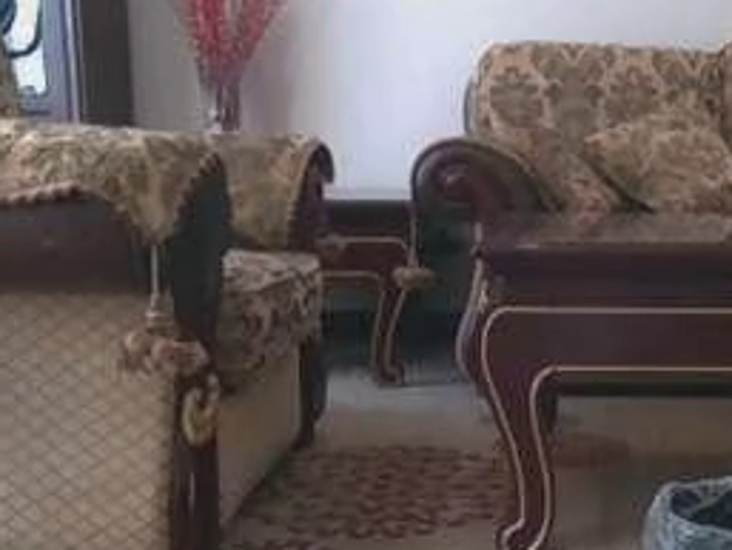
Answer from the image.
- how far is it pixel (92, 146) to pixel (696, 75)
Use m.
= 2.41
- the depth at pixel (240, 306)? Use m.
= 1.82
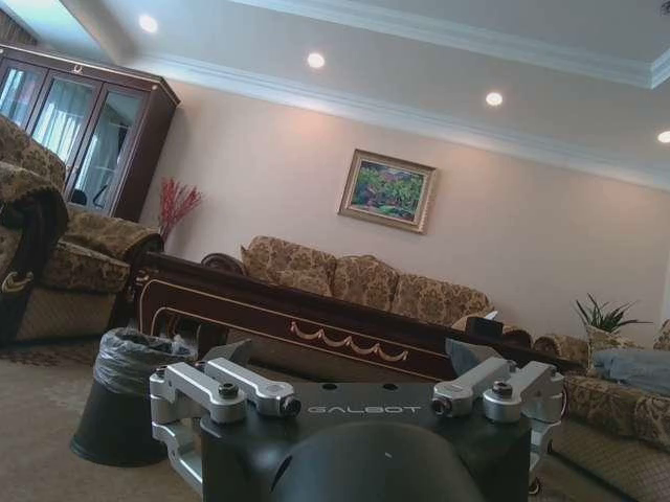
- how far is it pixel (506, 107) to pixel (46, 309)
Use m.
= 3.59
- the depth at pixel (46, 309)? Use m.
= 1.69
